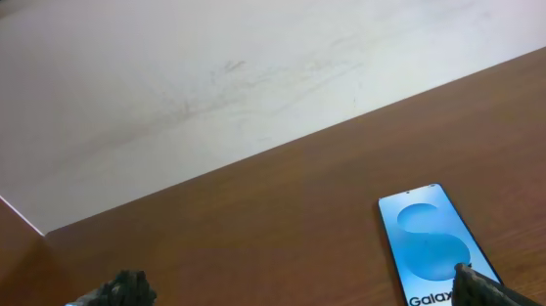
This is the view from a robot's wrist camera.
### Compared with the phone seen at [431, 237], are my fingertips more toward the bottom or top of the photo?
Bottom.

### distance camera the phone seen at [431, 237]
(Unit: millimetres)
Approximately 305 mm.

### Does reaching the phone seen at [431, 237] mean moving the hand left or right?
Right.

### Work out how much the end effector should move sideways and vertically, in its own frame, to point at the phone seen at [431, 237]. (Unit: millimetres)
123 mm to the right, 116 mm down.

